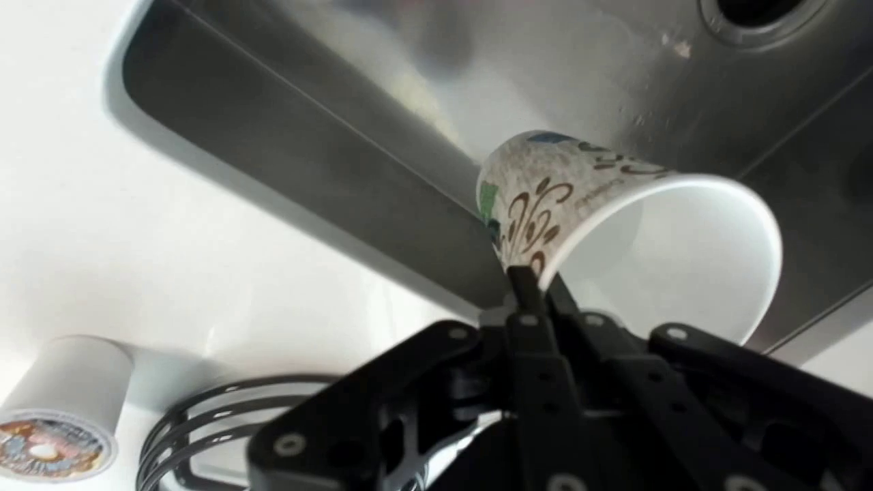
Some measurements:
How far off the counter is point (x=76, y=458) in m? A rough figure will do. 0.05
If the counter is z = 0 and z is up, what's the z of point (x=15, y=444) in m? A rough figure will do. 0.05
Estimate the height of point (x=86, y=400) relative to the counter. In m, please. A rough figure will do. 0.03
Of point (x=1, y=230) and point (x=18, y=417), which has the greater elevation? point (x=18, y=417)
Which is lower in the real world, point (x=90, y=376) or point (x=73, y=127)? point (x=73, y=127)
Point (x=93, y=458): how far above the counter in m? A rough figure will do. 0.05
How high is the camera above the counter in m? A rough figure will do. 0.19
